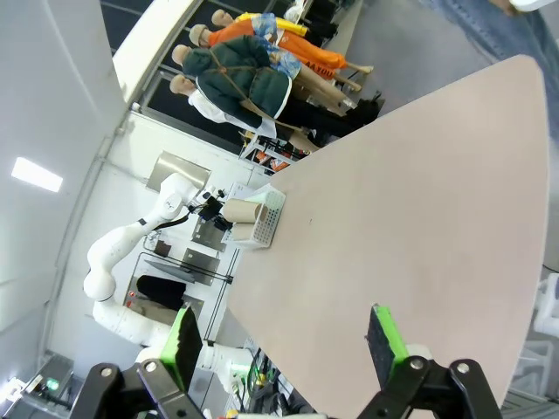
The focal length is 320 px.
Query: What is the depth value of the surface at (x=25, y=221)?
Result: About 219.7 cm
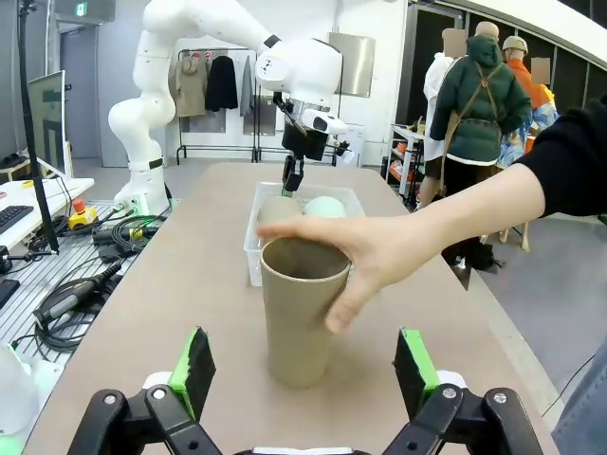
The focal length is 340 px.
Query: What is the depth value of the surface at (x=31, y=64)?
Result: About 217.0 cm
